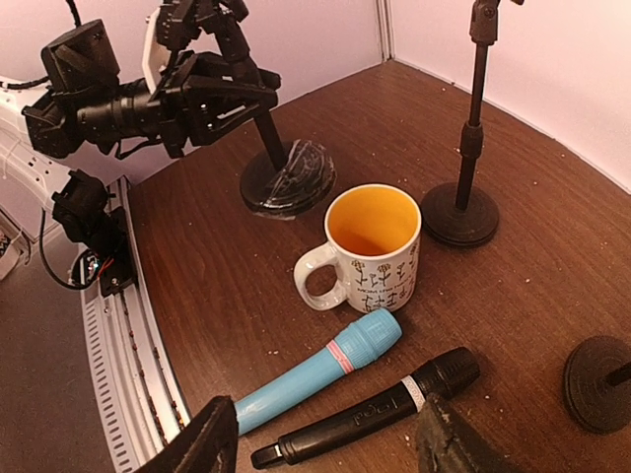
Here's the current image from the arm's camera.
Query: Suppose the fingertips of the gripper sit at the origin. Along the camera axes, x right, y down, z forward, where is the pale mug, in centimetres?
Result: (5.3, -6.8, 25.2)
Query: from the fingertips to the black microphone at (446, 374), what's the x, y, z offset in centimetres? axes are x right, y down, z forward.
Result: (11.1, 7.3, 17.7)
